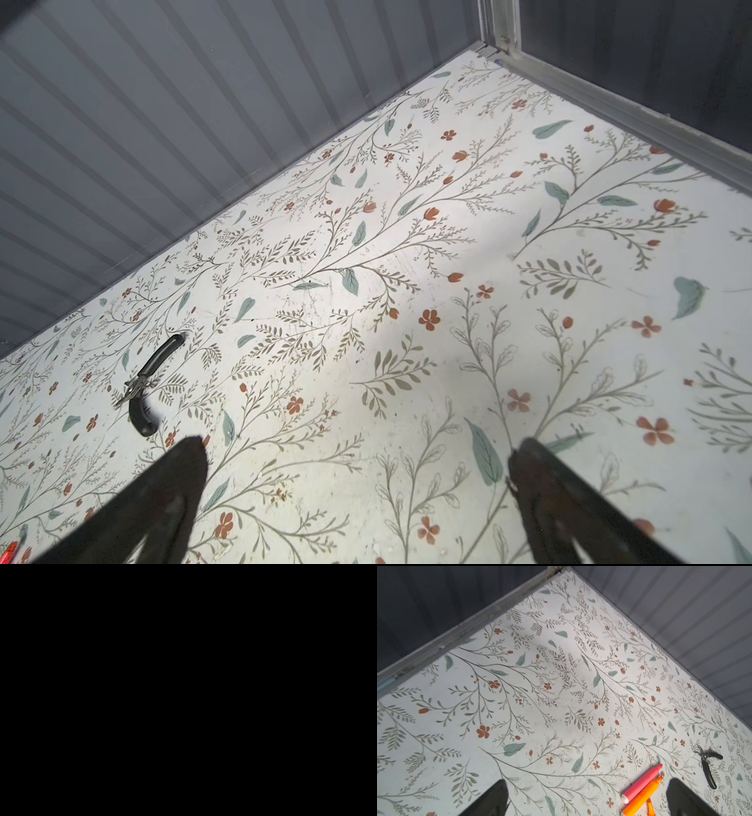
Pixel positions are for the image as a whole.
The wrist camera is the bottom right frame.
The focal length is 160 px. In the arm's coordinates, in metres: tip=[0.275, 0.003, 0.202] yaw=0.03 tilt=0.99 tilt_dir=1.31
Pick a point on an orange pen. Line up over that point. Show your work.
Orange pen: at (641, 799)
Going straight down, the gripper lands at: (535, 785)
Offset right in the image ≈ 0.191 m
Offset up in the image ≈ -0.024 m
Image right, in the arm's axes = (cos(yaw), sin(yaw)) = (cos(0.03), sin(0.03)) = (1.000, 0.030)
Image up, in the arm's axes = (-sin(yaw), cos(yaw)) = (-0.030, 1.000)
Move = offset right × image right + offset up × image up = 0.191 × (1.000, 0.030) + (-0.024) × (-0.030, 1.000) = (0.192, -0.018) m
Goal = tip + move = (0.275, 0.003) + (0.192, -0.018) = (0.467, -0.015) m
Distance to move = √(0.192² + (-0.018)²) = 0.193 m
Lined up to begin with (within 0.02 m)? 0.193 ≥ 0.02, so no
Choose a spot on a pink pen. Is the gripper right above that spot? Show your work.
Pink pen: at (642, 784)
Going straight down, the gripper lands at: (535, 785)
Offset right in the image ≈ 0.198 m
Offset up in the image ≈ 0.000 m
Image right, in the arm's axes = (cos(yaw), sin(yaw)) = (cos(0.03), sin(0.03)) = (1.000, 0.030)
Image up, in the arm's axes = (-sin(yaw), cos(yaw)) = (-0.030, 1.000)
Move = offset right × image right + offset up × image up = 0.198 × (1.000, 0.030) + 0.000 × (-0.030, 1.000) = (0.198, 0.006) m
Goal = tip + move = (0.275, 0.003) + (0.198, 0.006) = (0.473, 0.009) m
Distance to move = √(0.198² + 0.006²) = 0.198 m
Lined up (within 0.02 m)? 0.198 ≥ 0.02, so no
